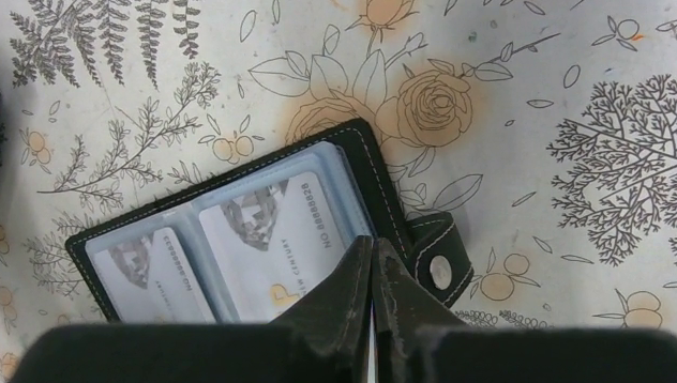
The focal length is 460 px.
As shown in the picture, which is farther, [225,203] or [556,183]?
[225,203]

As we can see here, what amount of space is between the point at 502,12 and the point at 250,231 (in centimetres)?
11.7

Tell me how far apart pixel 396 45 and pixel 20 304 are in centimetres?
24.3

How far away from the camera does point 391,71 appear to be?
160 mm

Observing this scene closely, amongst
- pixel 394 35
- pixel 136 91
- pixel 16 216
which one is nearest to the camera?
pixel 394 35

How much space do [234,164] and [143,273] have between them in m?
0.064

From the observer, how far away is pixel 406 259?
16.2cm

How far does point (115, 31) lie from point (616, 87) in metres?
0.194

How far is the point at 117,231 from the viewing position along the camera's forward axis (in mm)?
207

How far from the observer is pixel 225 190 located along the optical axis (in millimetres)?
181

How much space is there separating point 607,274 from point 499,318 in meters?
0.039

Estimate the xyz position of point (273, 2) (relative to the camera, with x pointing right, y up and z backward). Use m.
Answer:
(-0.023, 0.069, -0.172)

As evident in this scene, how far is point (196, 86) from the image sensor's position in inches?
7.53

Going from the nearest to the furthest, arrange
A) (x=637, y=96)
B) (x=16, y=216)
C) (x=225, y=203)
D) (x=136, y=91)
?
(x=637, y=96)
(x=225, y=203)
(x=136, y=91)
(x=16, y=216)

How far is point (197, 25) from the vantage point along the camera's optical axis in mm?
185

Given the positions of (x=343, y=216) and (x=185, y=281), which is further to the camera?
(x=185, y=281)

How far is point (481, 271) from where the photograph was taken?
0.161 meters

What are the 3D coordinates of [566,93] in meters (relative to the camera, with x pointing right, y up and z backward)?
(0.072, 0.031, -0.140)

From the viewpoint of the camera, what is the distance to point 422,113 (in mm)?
159

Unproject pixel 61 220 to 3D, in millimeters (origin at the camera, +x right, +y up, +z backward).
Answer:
(-134, -14, -236)

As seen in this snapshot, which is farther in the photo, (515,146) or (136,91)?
(136,91)

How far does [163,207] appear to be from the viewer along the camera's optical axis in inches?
7.86
